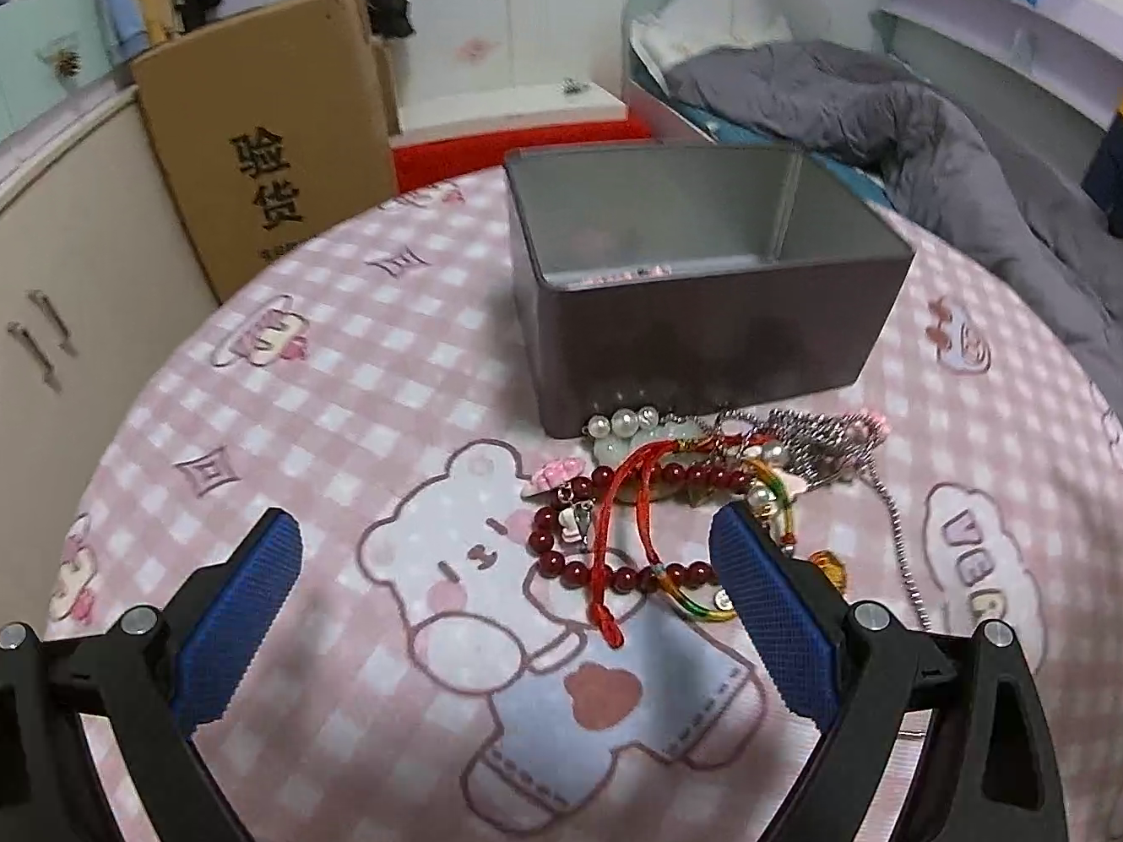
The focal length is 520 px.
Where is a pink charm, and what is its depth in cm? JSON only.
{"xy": [561, 470], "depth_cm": 15.9}
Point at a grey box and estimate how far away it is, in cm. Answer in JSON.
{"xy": [682, 279], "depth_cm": 13.8}
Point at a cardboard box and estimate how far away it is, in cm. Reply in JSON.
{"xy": [265, 108], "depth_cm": 78.8}
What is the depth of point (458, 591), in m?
0.146
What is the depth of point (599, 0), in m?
1.321
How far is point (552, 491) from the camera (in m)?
0.163
